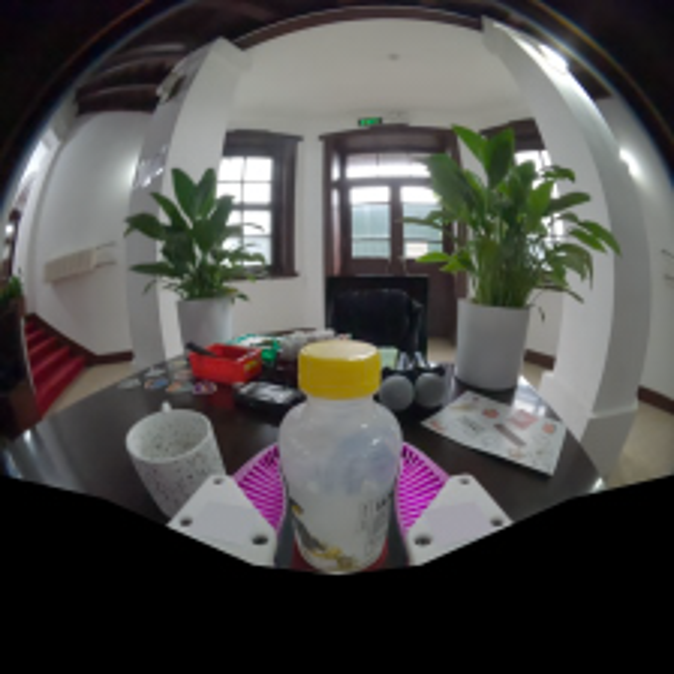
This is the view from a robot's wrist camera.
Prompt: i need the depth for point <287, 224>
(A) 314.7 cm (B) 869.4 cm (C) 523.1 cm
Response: A

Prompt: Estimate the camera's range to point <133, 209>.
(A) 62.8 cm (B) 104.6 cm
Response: B

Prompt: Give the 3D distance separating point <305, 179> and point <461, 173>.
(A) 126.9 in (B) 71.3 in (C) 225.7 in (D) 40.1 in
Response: A

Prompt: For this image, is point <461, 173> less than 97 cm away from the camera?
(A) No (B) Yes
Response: B

